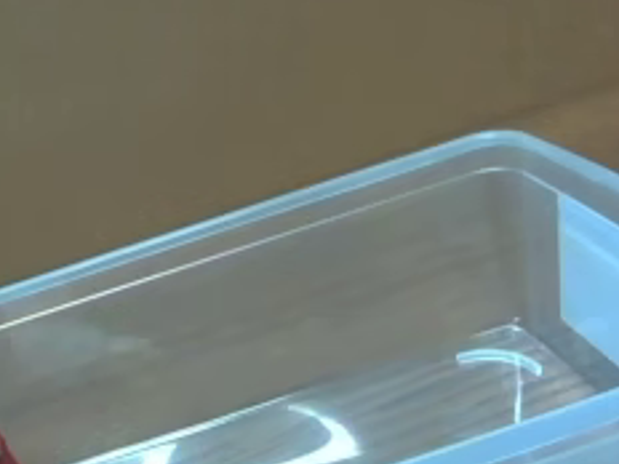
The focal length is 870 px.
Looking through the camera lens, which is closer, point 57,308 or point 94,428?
point 57,308

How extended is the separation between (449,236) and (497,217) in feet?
0.074

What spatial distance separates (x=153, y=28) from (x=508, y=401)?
13.28 inches

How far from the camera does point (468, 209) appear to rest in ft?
1.380

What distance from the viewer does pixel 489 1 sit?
0.658 metres

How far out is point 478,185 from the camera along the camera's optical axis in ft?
1.361

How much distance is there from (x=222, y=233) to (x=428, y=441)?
127 millimetres

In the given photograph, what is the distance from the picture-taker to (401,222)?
1.374 feet

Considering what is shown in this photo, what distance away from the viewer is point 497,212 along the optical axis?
0.418m

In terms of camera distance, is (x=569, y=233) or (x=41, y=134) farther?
(x=41, y=134)

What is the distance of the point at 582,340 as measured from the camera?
393 mm

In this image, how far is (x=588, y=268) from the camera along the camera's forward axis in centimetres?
37.2

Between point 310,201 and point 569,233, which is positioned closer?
point 569,233

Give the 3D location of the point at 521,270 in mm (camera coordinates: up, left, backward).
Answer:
(-18, -94, -424)

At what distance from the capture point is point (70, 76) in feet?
1.879

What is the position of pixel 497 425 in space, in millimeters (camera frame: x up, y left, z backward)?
(-82, -76, -387)

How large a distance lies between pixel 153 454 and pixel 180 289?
8.3 cm

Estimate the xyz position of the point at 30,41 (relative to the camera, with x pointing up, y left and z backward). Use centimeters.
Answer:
(12.8, 18.6, -55.5)

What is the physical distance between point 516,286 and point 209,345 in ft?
0.479

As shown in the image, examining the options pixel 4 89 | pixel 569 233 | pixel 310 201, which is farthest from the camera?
pixel 4 89

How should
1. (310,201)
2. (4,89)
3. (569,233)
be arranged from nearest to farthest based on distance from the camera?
(569,233) → (310,201) → (4,89)

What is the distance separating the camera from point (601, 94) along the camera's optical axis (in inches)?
27.35

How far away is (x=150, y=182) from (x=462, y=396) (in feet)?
0.984
